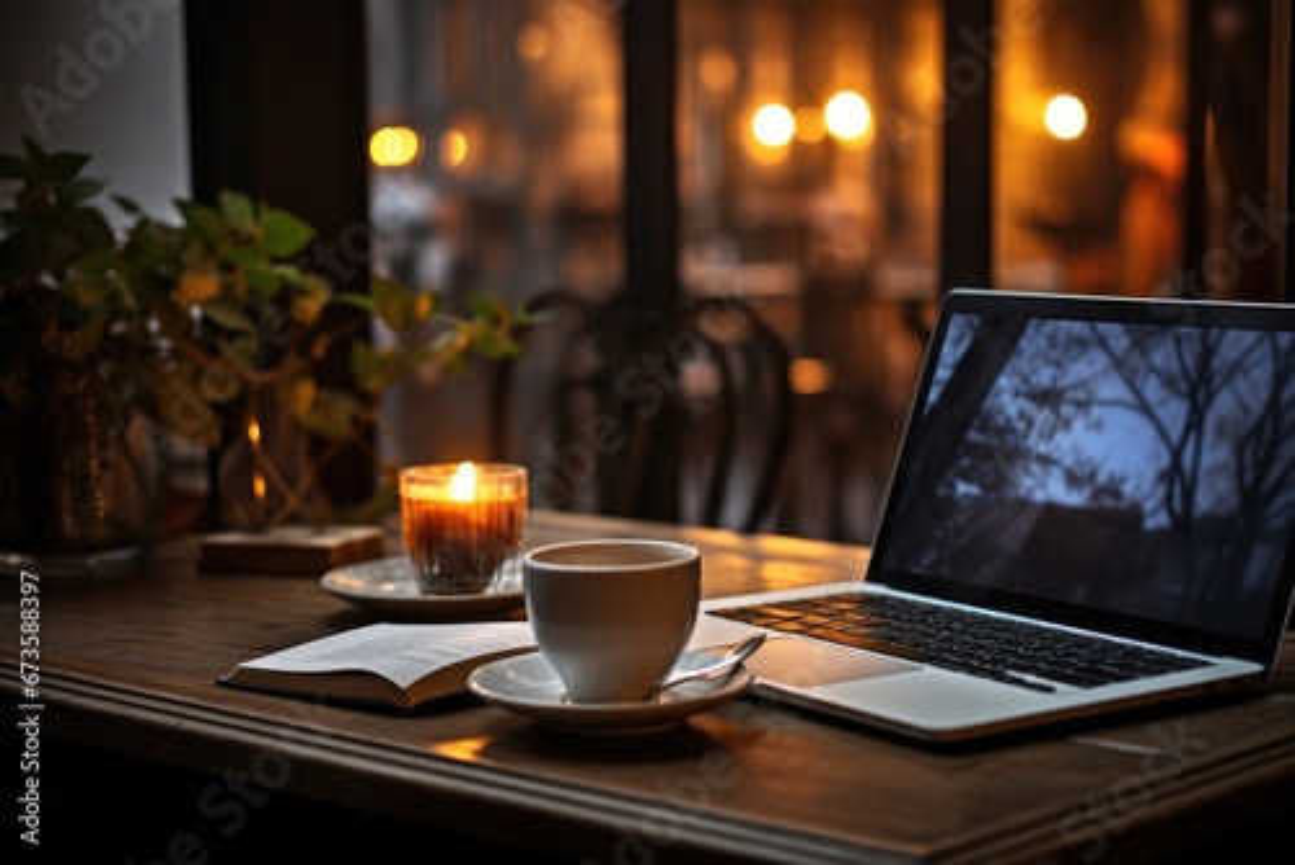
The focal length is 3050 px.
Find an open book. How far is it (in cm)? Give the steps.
Pixel: (384, 664)
Edges: (218, 682), (534, 646)
Apparent span = √((534 - 218)² + (682 - 646)²) = 318 px
Actual span ≈ 16.9 cm
Distance from the camera = focal length · actual span / apparent span = 3050 · 16.9 / 318 = 162.1 cm
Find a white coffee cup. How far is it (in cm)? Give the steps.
Pixel: (612, 612)
Edges: (534, 633), (700, 589)
Apparent span = √((700 - 534)² + (633 - 589)²) = 172 px
Actual span ≈ 8.5 cm
Distance from the camera = focal length · actual span / apparent span = 3050 · 8.5 / 172 = 150.7 cm
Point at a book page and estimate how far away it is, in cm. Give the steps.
Pixel: (400, 648)
Edges: (242, 664), (532, 635)
Apparent span = √((532 - 242)² + (664 - 635)²) = 291 px
Actual span ≈ 15.8 cm
Distance from the camera = focal length · actual span / apparent span = 3050 · 15.8 / 291 = 165.6 cm
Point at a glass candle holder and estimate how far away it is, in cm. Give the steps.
Pixel: (462, 524)
Edges: (457, 594), (470, 462)
Apparent span = √((470 - 457)² + (594 - 462)²) = 133 px
Actual span ≈ 8.1 cm
Distance from the camera = focal length · actual span / apparent span = 3050 · 8.1 / 133 = 185.8 cm
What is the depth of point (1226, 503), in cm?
161.5
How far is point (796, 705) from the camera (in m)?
1.552
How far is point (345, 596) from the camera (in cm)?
185.3
